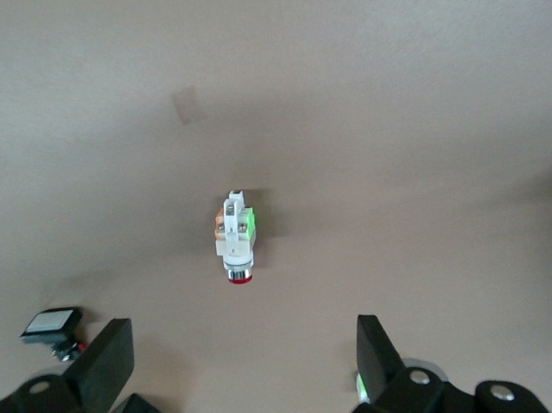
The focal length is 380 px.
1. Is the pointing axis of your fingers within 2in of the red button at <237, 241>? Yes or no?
yes
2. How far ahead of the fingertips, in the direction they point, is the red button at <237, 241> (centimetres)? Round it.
17cm
